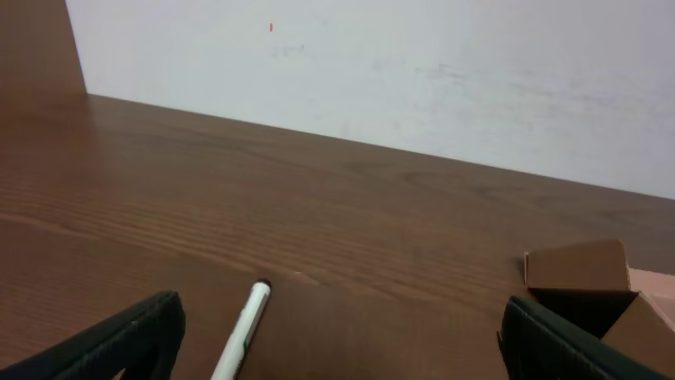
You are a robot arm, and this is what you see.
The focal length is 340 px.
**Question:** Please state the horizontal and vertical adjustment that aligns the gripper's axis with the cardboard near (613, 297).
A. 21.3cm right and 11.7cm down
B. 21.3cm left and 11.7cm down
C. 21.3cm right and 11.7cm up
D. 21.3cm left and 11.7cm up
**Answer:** A.

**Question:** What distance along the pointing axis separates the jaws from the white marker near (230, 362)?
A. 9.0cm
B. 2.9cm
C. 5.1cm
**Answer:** A.

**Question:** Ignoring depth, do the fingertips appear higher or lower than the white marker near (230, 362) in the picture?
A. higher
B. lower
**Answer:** A.

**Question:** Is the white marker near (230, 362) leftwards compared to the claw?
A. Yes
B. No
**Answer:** A.

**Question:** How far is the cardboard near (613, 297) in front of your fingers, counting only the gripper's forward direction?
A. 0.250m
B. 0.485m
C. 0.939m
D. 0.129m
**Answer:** D.

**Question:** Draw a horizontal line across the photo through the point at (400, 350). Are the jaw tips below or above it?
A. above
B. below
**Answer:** A.

